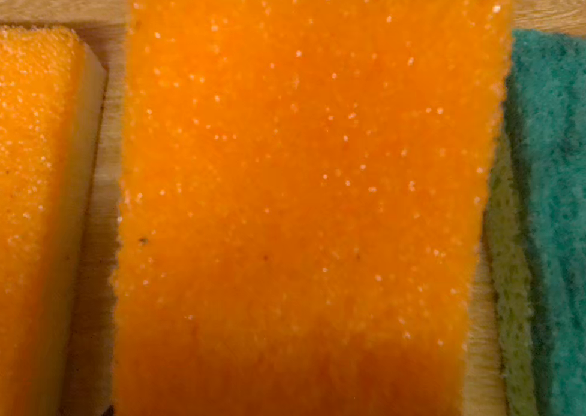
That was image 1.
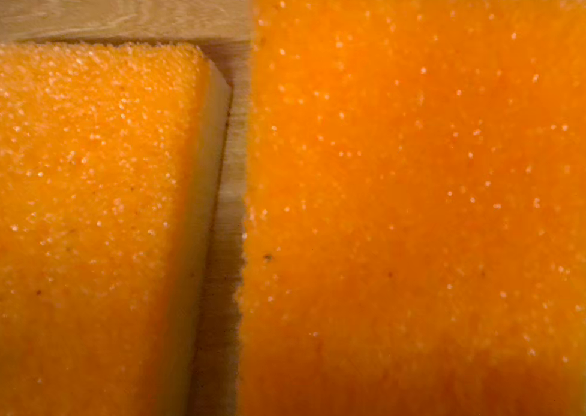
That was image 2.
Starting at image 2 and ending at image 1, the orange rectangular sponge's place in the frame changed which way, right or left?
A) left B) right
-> A) left
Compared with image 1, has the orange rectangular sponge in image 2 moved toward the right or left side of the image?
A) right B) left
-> A) right
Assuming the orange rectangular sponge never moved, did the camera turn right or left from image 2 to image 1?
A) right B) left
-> A) right
